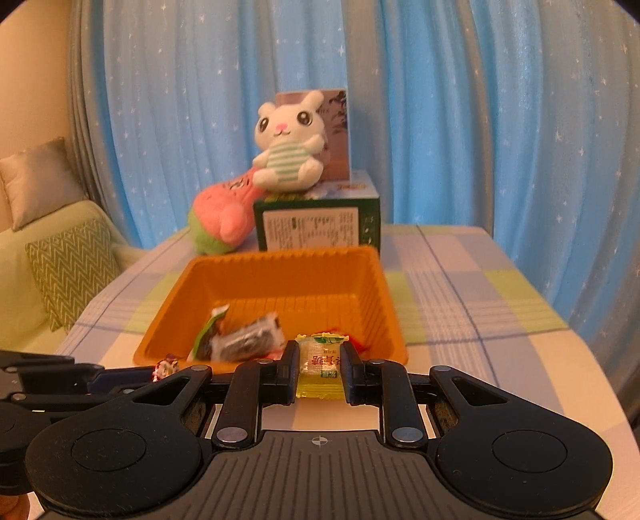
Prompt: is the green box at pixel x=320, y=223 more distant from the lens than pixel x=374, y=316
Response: Yes

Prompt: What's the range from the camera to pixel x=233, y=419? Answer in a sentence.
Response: The camera is separated from pixel x=233, y=419 by 6.2 centimeters.

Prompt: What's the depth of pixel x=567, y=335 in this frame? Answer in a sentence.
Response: Relative to the camera, pixel x=567, y=335 sits at a depth of 31.0 centimeters.

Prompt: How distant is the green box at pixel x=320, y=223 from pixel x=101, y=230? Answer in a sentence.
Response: Measured in 3D, the distance from pixel x=101, y=230 to the green box at pixel x=320, y=223 is 110.2 centimeters.

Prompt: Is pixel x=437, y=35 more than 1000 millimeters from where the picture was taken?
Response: No

